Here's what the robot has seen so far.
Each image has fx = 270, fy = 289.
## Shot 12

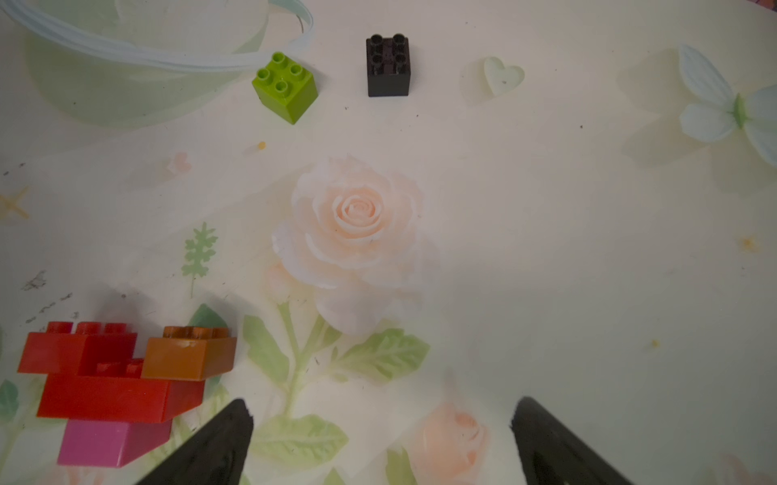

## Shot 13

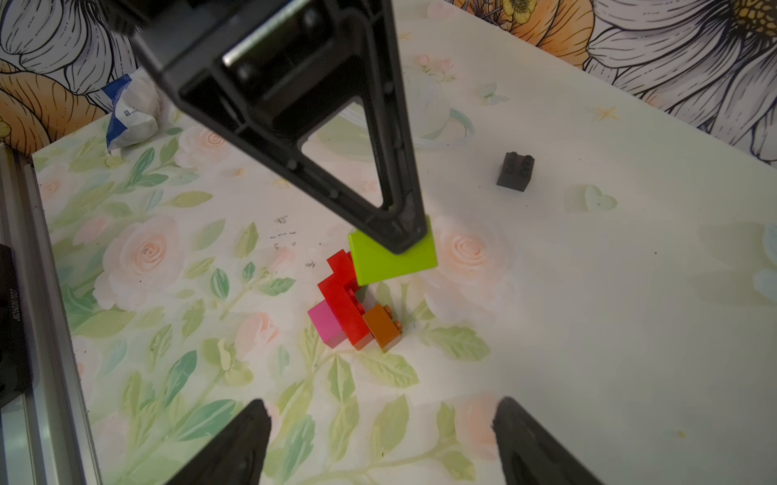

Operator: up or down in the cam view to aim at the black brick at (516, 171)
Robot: Up.
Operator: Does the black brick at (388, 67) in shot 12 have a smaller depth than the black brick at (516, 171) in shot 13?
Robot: Yes.
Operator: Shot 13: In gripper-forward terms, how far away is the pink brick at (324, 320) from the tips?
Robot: 12.7 centimeters.
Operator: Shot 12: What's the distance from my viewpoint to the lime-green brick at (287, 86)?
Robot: 18.9 centimeters.
